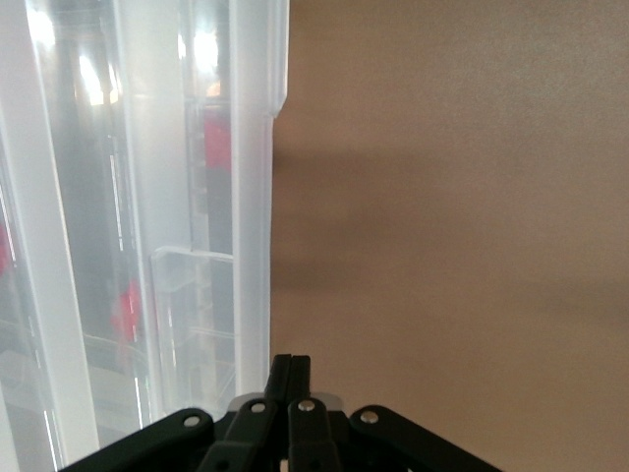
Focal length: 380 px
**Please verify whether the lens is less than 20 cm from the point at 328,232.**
No

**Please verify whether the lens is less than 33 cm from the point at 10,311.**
Yes

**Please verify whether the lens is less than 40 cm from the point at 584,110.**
Yes

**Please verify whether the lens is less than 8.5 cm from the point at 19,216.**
No

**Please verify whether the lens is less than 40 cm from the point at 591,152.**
Yes

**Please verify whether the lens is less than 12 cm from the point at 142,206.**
No

